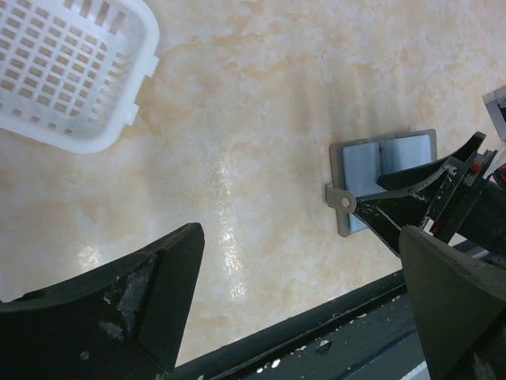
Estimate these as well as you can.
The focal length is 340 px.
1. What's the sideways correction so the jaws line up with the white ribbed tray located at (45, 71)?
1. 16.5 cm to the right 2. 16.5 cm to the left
2
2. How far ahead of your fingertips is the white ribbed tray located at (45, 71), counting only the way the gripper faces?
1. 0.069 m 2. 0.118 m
2
